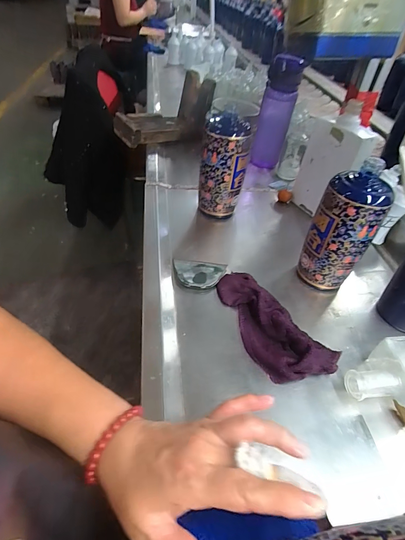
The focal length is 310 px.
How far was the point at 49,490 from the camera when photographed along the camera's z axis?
21.0cm

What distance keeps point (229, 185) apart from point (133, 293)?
2.440 ft

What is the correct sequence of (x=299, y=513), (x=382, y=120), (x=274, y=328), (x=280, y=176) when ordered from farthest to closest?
(x=382, y=120) > (x=280, y=176) > (x=274, y=328) > (x=299, y=513)

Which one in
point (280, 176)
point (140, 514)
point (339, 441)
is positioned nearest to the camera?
point (140, 514)

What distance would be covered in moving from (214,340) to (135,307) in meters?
0.76

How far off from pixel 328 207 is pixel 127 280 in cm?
93.3

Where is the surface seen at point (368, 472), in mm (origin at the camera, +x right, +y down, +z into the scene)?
(161, 197, 305)

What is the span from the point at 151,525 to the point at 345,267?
0.39 meters

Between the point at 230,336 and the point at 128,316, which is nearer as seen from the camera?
the point at 230,336

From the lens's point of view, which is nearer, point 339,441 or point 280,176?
point 339,441

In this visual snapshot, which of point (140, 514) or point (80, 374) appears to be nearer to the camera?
point (140, 514)

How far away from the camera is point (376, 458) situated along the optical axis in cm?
31.5

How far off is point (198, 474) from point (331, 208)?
34.2 cm

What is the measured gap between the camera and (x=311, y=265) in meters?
0.47

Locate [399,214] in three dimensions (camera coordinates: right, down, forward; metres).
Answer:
(0.358, -0.101, 0.570)

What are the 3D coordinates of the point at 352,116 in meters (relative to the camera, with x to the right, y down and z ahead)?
(0.258, -0.265, 0.541)

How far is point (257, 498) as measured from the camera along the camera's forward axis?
0.621 ft

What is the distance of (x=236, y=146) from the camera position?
50.9 cm

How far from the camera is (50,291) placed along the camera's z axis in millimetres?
1164

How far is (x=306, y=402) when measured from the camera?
35.1 cm

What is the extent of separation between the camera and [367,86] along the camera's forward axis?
572 millimetres

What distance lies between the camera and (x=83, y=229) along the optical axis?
1.42 meters

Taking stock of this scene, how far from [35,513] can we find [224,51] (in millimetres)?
1770
